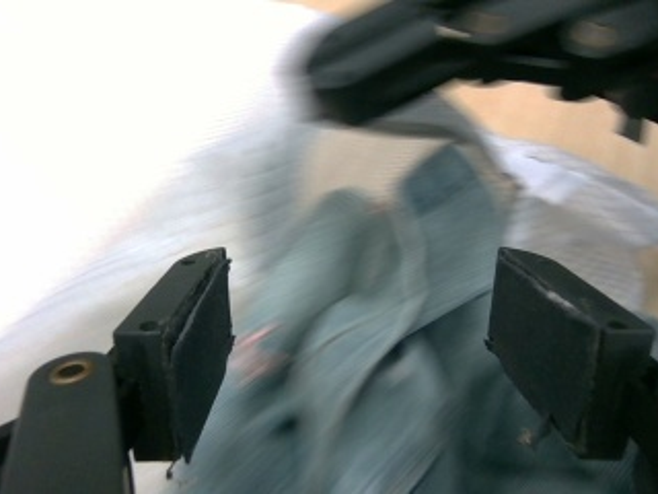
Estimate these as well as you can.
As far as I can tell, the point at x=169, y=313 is 72 mm from the camera.
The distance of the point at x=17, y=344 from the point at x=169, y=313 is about 178 mm.
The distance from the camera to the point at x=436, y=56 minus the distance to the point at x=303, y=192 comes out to -168 mm.
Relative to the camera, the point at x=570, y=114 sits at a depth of 371 mm.
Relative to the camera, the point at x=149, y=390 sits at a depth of 67 mm.
